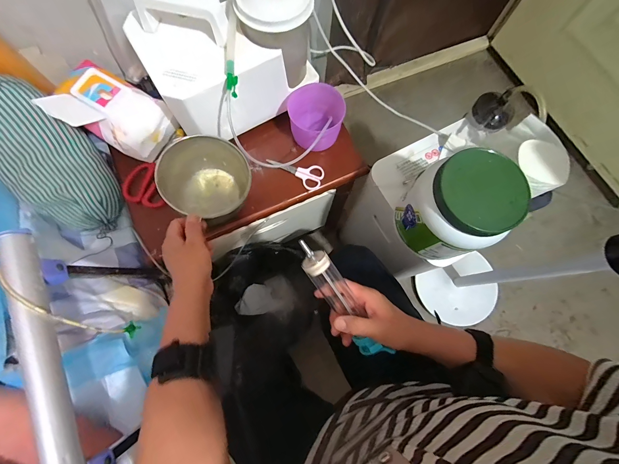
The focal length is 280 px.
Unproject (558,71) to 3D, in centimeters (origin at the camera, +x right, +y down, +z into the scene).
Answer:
(72.8, -46.9, 80.7)

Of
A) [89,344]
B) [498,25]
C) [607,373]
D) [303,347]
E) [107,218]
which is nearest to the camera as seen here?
[607,373]

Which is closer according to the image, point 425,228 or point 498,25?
point 425,228

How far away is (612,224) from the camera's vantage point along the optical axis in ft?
2.566

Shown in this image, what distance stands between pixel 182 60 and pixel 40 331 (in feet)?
1.376

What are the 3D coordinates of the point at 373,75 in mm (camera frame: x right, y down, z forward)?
(254, -621, 1096)

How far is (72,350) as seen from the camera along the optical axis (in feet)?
1.529

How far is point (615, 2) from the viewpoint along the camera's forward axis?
60.0 centimetres

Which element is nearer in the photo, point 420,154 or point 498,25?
point 420,154

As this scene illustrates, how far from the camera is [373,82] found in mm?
1071

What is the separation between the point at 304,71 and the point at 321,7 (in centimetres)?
22.2

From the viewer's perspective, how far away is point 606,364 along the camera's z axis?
27.4 cm

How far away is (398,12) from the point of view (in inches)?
39.67

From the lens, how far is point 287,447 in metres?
0.488

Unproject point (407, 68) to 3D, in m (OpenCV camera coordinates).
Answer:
(0.366, -0.610, 1.031)

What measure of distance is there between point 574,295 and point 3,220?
1474 millimetres

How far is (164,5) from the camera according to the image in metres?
0.402

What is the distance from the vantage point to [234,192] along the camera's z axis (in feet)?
1.786

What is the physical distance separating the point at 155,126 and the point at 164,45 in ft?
0.438

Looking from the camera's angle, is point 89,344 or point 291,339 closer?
point 89,344

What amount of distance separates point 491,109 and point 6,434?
0.947 m

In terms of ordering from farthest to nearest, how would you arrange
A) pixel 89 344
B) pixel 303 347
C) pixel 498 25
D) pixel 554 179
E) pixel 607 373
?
pixel 498 25, pixel 303 347, pixel 89 344, pixel 554 179, pixel 607 373

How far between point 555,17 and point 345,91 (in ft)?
2.053
